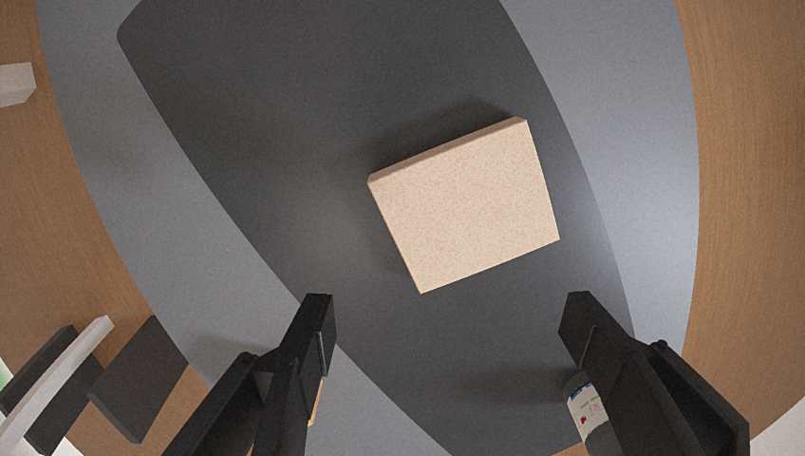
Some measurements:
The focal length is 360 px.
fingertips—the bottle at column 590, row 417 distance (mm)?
About 231 millimeters.
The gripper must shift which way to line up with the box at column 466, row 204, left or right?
Right.
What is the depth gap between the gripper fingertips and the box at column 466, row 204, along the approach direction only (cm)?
About 8.2 centimeters.
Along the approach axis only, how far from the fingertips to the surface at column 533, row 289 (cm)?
About 10.8 centimeters.
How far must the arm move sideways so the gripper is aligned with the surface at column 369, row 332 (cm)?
5.0 centimeters left.
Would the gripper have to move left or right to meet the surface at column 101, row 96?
Left.
